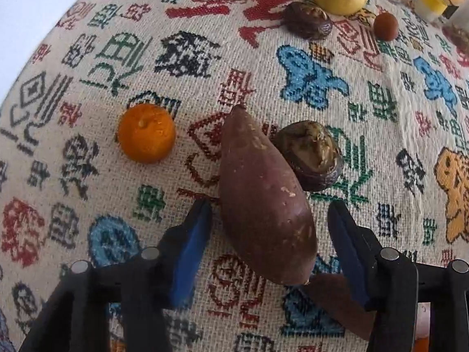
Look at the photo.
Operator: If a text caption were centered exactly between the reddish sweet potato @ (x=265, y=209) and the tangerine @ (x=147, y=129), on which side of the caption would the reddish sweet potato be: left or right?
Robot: Right
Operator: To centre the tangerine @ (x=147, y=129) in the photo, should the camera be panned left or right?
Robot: Left
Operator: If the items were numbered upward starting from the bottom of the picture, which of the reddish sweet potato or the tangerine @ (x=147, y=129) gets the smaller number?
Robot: The reddish sweet potato
